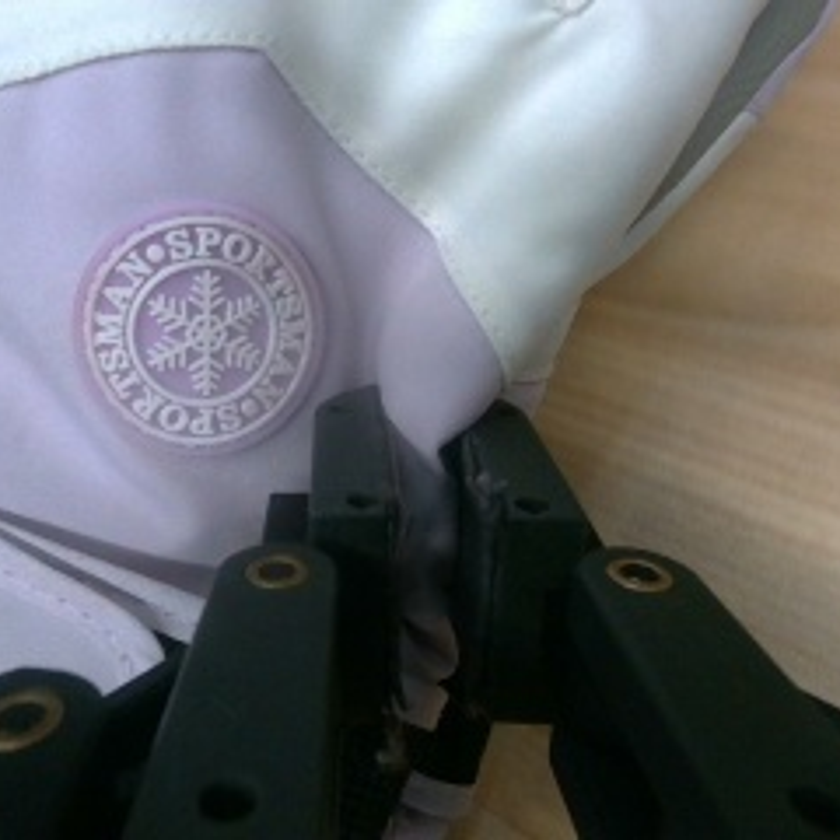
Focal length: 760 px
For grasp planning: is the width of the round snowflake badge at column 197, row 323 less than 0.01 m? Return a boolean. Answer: False
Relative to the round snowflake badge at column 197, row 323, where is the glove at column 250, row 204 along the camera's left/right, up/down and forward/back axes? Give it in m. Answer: Right by 0.006 m; up by 0.012 m; back by 0.002 m
